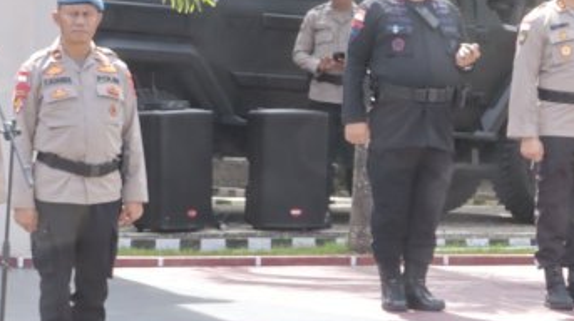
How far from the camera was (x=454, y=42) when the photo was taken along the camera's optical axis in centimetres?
1076

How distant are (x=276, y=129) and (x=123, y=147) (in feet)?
21.5

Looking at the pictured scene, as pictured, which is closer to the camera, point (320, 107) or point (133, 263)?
point (133, 263)

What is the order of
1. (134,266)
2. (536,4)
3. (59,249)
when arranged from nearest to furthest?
(59,249) → (134,266) → (536,4)

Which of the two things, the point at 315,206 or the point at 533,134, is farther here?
the point at 315,206

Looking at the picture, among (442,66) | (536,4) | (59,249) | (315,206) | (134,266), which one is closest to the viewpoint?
(59,249)

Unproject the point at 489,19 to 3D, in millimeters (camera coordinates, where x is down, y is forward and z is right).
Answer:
(-1171, 18187, 1676)

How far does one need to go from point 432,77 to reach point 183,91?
20.9 feet

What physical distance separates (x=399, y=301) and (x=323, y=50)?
215 inches

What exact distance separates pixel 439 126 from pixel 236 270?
2.83m

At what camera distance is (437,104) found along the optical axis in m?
10.7

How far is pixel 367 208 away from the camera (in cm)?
1421

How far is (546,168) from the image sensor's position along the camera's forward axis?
11.1m

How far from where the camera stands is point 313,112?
15.8m

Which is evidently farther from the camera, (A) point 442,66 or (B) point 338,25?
(B) point 338,25

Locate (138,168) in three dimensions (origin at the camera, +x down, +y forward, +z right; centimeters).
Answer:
(3, 923, -62)

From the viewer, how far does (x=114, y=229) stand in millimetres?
9185

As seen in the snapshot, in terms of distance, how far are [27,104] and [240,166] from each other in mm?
9791

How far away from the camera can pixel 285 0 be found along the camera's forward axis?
17391 mm

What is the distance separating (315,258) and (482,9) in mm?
5016

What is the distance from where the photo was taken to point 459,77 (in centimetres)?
1083

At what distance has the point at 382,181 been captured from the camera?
35.5ft

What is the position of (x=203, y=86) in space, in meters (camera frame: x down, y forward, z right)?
(-0.57, 16.88, -0.64)
